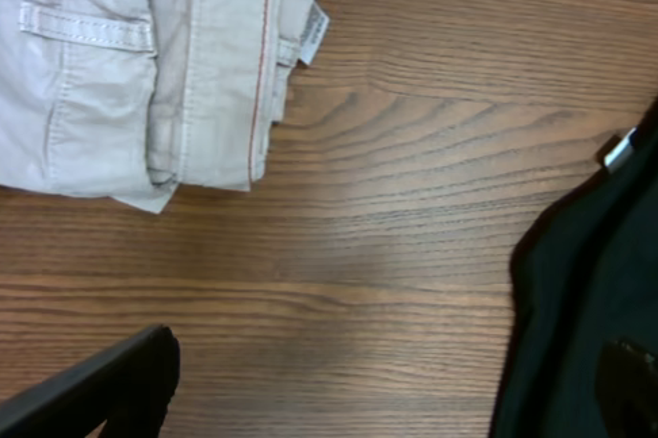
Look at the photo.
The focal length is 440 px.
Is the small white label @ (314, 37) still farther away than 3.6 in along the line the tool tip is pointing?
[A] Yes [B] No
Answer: A
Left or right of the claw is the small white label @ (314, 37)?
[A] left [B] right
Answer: A
